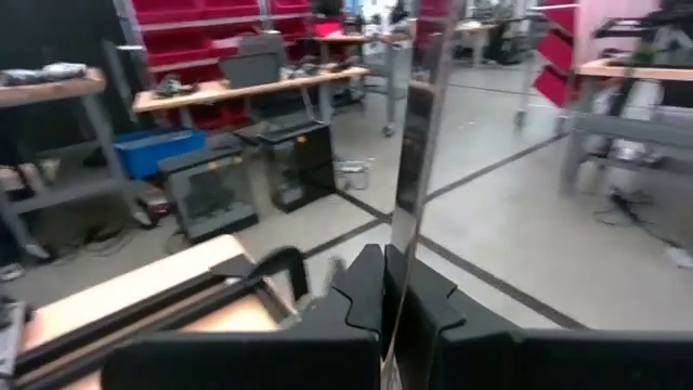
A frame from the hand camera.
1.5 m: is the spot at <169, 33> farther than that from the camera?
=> yes
